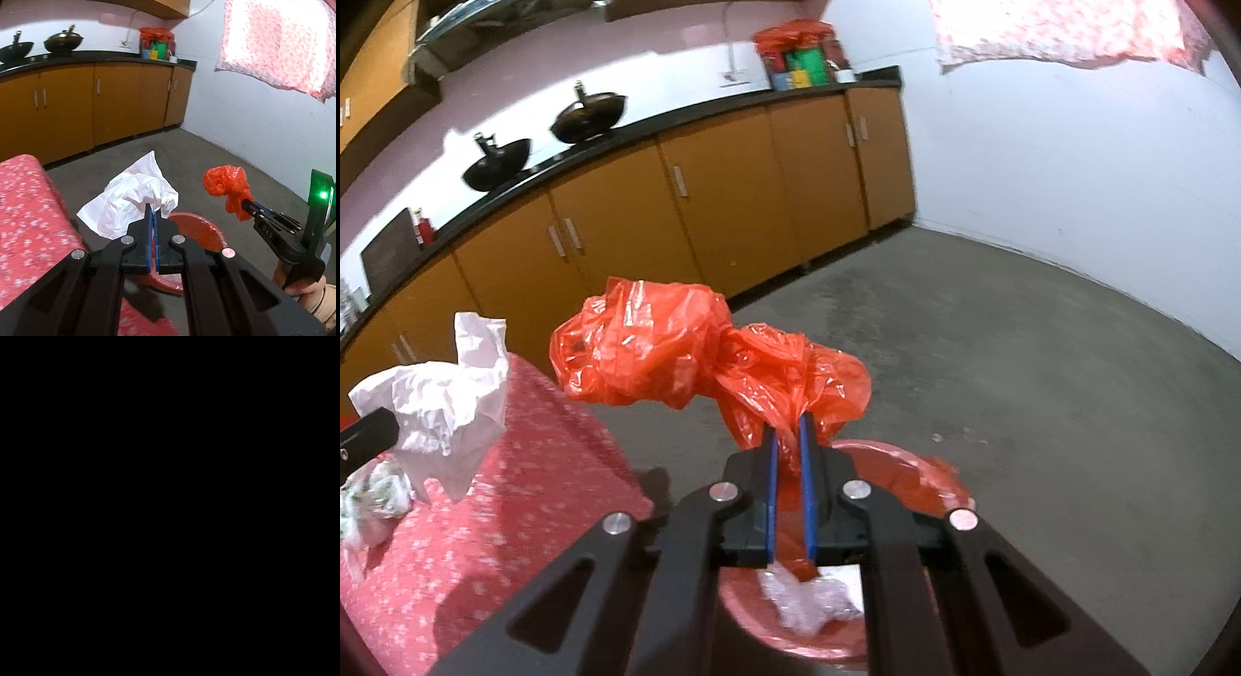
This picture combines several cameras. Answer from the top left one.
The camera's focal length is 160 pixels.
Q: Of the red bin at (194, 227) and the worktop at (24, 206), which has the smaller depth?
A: The worktop
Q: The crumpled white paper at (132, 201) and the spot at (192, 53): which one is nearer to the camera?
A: The crumpled white paper at (132, 201)
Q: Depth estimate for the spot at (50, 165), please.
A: Around 96.7 cm
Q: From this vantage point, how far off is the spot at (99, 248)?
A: Around 61.6 cm
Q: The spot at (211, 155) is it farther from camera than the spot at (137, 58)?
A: Yes
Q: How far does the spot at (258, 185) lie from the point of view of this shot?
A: Around 124.8 cm
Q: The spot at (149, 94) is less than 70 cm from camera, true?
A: No
